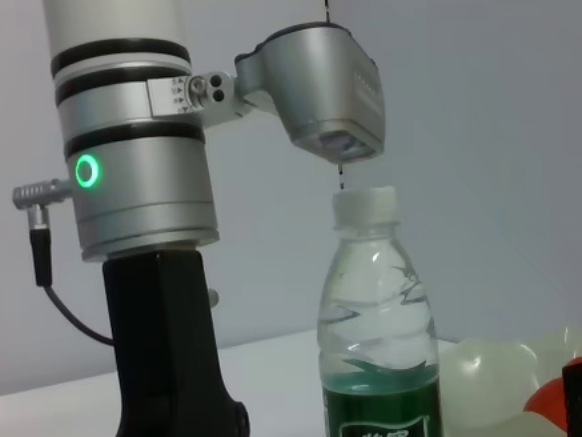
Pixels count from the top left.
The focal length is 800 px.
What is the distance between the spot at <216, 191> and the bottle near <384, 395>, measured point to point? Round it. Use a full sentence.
Measured point to point, the spot at <216, 191> and the bottle near <384, 395> are 55 centimetres apart.
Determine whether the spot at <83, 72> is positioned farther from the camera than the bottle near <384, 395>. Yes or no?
no
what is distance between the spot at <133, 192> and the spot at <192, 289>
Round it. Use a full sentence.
The spot at <192, 289> lies at a distance from the spot at <133, 192> of about 5 centimetres.
